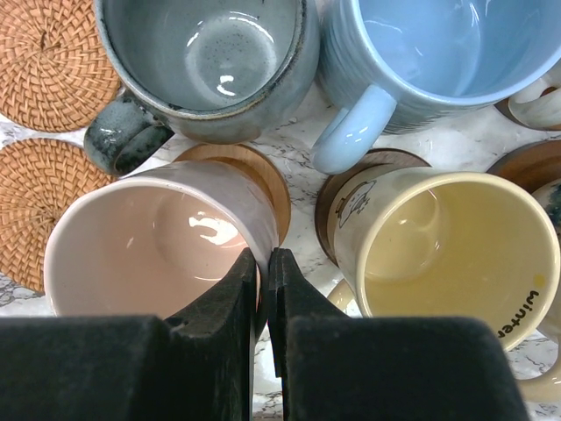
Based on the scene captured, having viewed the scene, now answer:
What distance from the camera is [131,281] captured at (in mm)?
170

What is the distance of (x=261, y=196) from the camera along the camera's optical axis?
7.43 inches

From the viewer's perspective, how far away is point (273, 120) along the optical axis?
0.524ft

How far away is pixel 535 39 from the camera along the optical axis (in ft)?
0.466

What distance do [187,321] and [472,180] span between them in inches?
4.40

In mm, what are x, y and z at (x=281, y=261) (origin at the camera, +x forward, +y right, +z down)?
(122, 0, 18)

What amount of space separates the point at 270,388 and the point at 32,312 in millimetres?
264

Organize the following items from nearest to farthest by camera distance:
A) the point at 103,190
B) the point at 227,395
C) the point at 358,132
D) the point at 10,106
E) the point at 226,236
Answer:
the point at 227,395 < the point at 103,190 < the point at 358,132 < the point at 226,236 < the point at 10,106

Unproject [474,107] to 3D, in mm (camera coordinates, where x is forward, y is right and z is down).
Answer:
(137, 77, -42)

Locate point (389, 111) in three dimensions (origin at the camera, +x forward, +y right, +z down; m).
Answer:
(0.144, 0.045, -0.042)

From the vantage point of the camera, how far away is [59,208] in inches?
9.09

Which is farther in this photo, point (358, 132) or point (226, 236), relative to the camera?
point (226, 236)

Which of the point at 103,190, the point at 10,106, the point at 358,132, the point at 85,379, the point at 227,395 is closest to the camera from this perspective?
the point at 85,379

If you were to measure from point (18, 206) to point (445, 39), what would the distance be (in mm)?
295

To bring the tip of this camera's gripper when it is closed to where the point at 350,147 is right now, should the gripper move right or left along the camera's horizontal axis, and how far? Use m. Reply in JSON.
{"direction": "right", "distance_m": 0.036}

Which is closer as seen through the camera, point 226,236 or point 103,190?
point 103,190

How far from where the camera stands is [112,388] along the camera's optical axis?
0.099 feet

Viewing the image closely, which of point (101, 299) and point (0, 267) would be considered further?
point (0, 267)

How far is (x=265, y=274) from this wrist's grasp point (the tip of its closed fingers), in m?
0.028

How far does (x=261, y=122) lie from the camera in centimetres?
15.2

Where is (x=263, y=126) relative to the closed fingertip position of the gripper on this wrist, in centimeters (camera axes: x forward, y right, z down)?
(1.0, -0.2, -5.7)

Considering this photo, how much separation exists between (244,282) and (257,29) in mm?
161

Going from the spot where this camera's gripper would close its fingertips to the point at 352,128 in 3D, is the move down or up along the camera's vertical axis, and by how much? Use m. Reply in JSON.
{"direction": "up", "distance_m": 0.053}

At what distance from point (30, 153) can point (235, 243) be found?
0.153 metres

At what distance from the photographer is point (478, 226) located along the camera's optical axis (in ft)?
0.577

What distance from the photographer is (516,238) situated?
0.148m

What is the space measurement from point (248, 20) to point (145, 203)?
0.394 ft
